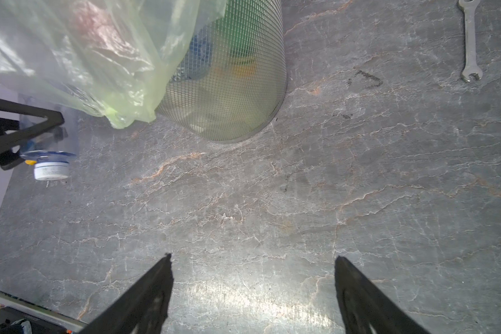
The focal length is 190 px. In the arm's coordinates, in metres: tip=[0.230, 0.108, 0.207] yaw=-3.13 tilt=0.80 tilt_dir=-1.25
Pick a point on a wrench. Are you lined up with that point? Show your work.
Wrench: at (475, 70)
Where the gripper would land if it went straight down: (290, 235)
Gap right in the image ~ 0.261 m
Gap up in the image ~ 0.203 m
Image right, in the arm's axes = (cos(yaw), sin(yaw)) = (cos(-3.13), sin(-3.13)) = (-1.000, -0.012)
Image up, in the arm's axes = (-sin(yaw), cos(yaw)) = (0.012, -1.000)
Move = gap right * image right + gap up * image up = 0.261 * (-1.000, -0.012) + 0.203 * (0.012, -1.000) = (-0.259, -0.206) m
Target = tip + move = (0.230, 0.108) + (-0.259, -0.206) = (-0.029, -0.098) m
Distance to move = sqrt((-0.259)**2 + (-0.206)**2) = 0.331 m
Lined up (within 0.02 m)? 0.331 >= 0.02, so no
